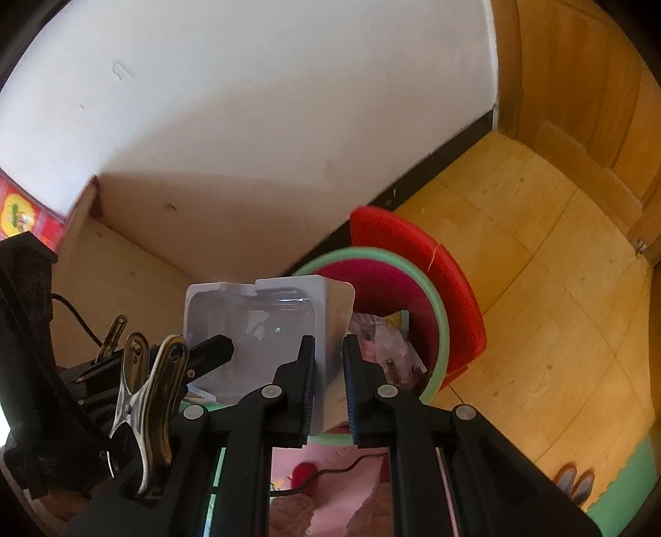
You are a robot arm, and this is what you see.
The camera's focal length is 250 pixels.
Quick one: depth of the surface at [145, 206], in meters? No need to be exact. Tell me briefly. 0.43 meters.
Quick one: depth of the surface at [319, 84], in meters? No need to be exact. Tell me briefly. 0.45 meters.
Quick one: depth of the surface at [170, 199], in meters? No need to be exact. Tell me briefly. 0.45 meters.
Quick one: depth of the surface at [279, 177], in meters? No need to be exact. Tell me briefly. 0.58 meters.
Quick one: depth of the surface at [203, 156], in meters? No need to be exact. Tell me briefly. 0.44 meters.
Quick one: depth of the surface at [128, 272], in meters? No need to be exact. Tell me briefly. 0.37 meters.
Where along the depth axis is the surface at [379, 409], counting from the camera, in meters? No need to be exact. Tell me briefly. Depth: 0.07 meters.
